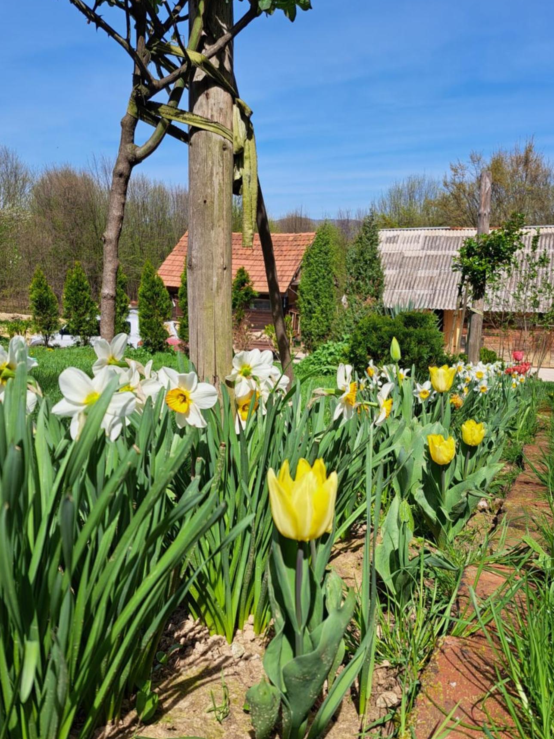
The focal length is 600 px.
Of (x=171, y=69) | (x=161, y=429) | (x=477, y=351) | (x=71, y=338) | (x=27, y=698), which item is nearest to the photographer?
(x=27, y=698)

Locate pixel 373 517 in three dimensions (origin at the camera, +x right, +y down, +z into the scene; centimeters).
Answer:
(33, 50, 203)

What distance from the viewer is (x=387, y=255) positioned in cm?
1891

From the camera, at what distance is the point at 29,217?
2153 centimetres

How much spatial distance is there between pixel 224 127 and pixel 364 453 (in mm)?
1078

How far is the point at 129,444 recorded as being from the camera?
1312 mm

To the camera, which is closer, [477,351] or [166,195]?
[477,351]

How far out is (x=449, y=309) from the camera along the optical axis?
1717cm

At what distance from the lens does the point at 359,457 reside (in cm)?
182

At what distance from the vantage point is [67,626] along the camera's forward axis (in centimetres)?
85

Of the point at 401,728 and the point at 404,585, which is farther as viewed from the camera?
the point at 404,585

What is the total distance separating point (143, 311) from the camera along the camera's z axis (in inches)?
618

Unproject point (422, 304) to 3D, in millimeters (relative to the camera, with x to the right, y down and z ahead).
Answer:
(4246, -1889, 17386)

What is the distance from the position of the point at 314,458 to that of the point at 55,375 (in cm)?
628

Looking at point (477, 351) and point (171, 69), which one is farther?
point (477, 351)

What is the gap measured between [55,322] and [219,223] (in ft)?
50.1

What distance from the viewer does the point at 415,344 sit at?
26.4 ft

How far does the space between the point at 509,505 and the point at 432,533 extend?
0.45 m

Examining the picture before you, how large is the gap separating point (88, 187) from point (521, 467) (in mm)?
22730

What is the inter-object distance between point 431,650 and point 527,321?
10449mm

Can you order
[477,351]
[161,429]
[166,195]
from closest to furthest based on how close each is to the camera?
[161,429]
[477,351]
[166,195]

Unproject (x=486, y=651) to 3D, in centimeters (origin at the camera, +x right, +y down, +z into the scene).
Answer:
(48, 64, 134)

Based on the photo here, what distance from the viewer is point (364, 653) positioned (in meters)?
1.06
